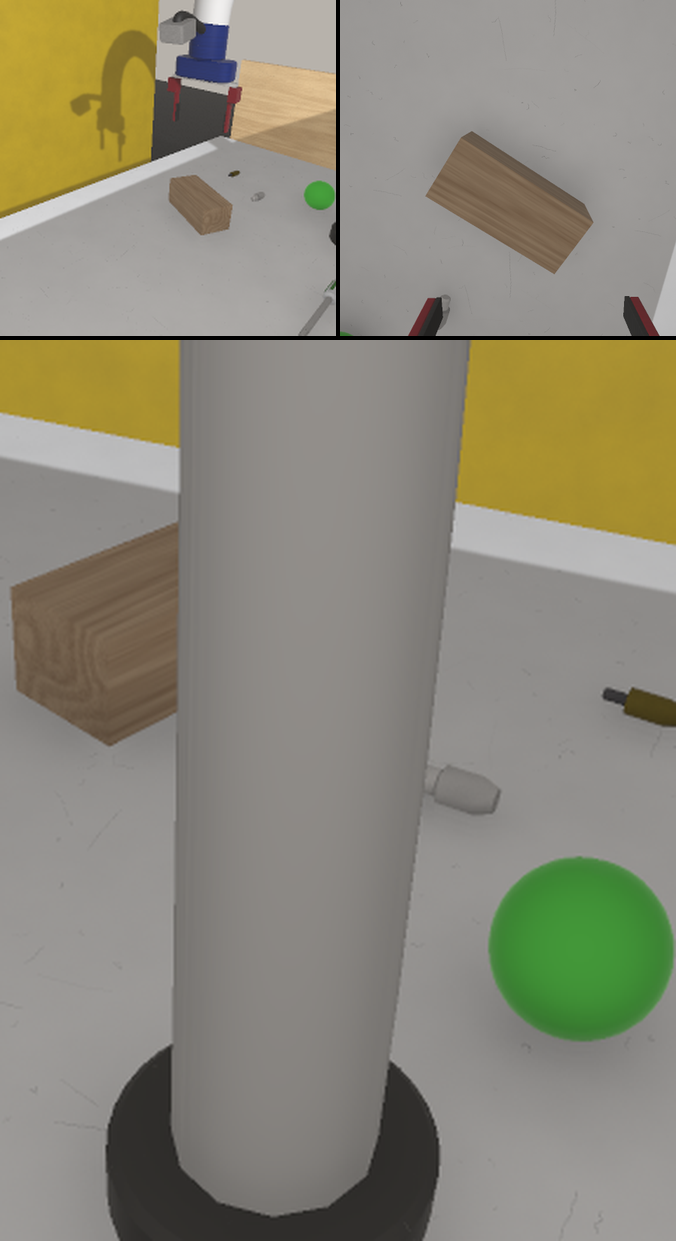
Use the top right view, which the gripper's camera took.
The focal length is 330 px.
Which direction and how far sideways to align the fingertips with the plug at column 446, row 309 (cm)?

Should be 8.6 centimetres to the left.

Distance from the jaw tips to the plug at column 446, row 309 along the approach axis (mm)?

151 millimetres along the approach axis.

